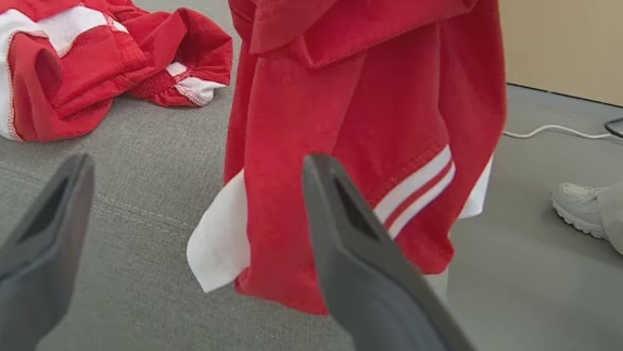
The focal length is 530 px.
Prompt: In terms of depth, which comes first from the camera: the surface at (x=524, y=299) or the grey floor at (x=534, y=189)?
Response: the surface at (x=524, y=299)

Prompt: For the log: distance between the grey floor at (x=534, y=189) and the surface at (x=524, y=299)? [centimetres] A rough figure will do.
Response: about 34 cm

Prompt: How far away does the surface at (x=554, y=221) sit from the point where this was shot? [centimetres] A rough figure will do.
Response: about 107 cm

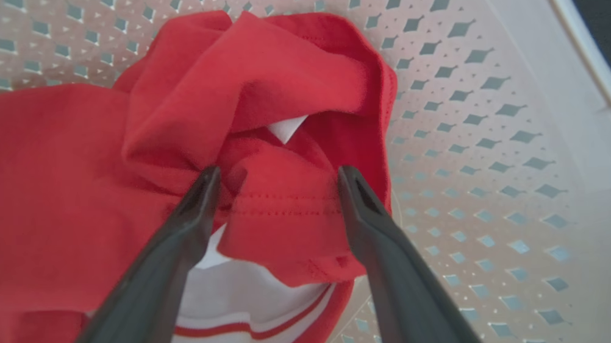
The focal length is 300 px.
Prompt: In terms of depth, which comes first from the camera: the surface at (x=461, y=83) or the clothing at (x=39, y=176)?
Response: the clothing at (x=39, y=176)

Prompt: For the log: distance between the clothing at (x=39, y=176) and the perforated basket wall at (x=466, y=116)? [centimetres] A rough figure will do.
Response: about 18 cm

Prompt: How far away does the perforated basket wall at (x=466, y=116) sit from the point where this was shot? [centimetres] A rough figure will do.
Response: about 14 cm

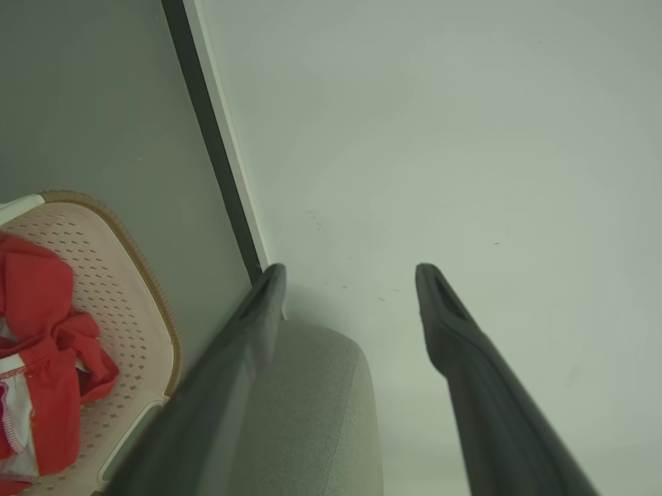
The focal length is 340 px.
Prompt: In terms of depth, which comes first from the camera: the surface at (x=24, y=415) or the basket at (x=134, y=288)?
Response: the surface at (x=24, y=415)

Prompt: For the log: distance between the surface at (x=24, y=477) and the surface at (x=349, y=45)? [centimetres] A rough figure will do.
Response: about 68 cm

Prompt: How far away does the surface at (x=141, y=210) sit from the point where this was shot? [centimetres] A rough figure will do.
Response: about 56 cm

